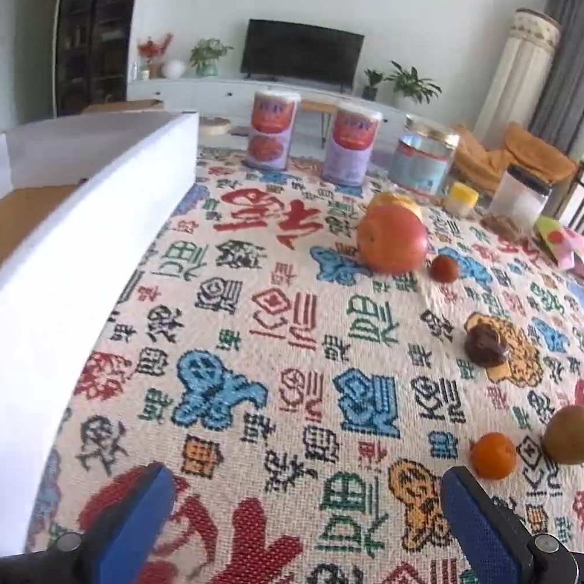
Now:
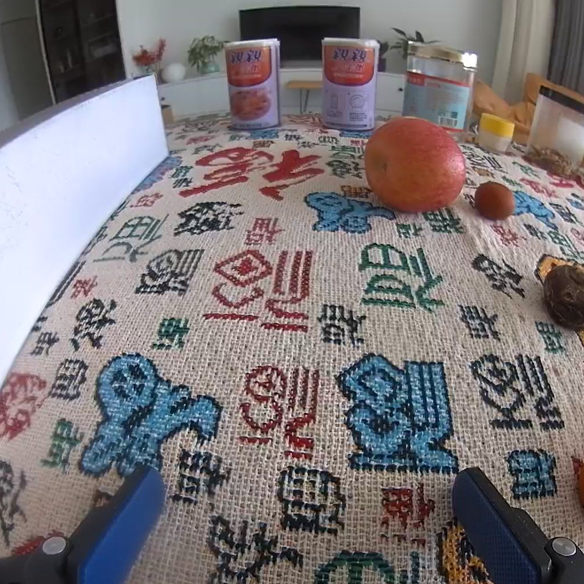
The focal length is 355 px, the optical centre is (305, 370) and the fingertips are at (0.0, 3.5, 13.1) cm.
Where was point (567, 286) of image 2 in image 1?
[481, 338]
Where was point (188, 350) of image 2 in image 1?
[242, 353]
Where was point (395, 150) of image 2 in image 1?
[382, 230]
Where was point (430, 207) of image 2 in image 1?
[398, 271]
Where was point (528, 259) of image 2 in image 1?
[461, 315]
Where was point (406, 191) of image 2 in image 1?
[384, 260]
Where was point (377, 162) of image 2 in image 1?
[367, 234]
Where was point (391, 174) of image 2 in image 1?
[375, 246]
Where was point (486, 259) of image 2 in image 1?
[430, 314]
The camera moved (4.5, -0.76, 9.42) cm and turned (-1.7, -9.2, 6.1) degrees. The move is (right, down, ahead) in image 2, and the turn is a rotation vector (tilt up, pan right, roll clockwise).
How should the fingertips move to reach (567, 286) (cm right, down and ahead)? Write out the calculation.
Same point in image 1: (481, 338)
Lens distortion: too large to triangulate
Depth by eye: about 14.8 cm
Right of the camera: about 14.0 cm
Down from the camera: about -4.5 cm
From the fingertips = (right, down, depth) - fingertips = (14.0, -4.5, 14.8) - (0.0, 3.5, 13.1) = (14.0, -8.0, 1.7) cm
Would closing now pinch that exact spot? no
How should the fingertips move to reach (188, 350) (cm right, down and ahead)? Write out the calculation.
Same point in image 1: (242, 353)
Lens distortion: small
Corrected for the turn = (242, 353) rotated by (1.7, 9.2, -6.1) degrees = (298, 346)
Parallax in x = 298 - 188 = 110 px
Pixels from centre = 298 - 305 = -7 px
Depth = (focal length * move right - pixels from centre * move ahead) / parallax = (355 * 4.5 - (-7) * 9.42) / 110 = (1597.5 - (-65.94)) / 110 = 1663.44 / 110 = 15.1 cm
Right of the camera: about -5.2 cm
Down from the camera: about -0.9 cm
From the fingertips = (right, down, depth) - fingertips = (-5.2, -0.9, 15.1) - (0.0, 3.5, 13.1) = (-5.2, -4.4, 2.0) cm
Would closing now pinch that exact spot? no
